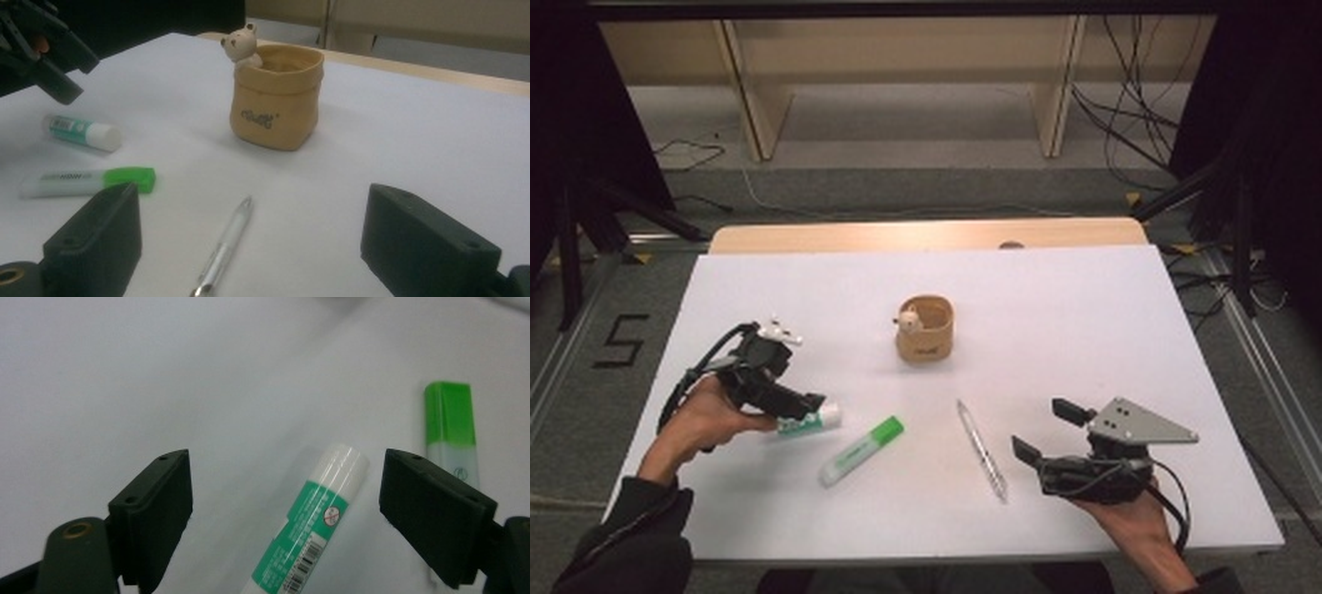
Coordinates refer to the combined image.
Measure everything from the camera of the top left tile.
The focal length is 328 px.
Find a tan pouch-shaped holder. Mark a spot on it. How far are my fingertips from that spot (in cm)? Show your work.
Where the fingertips would meet: at (247, 199), depth ~ 11.2 cm
Tan pouch-shaped holder: at (278, 97), depth ~ 27.5 cm
Forward = object depth - fingertip depth = 27.5 - 11.2 = 16.3 cm
Right of the fingertips ~ 3.9 cm
Down from the fingertips ~ -7.5 cm
Total distance = sqrt(forward**2 + right**2 + down**2) = sqrt(16.3**2 + 3.9**2 + (-7.5)**2) = 18.4 cm
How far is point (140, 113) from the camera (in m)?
0.396
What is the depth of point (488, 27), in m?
1.341
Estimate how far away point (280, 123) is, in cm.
28.9
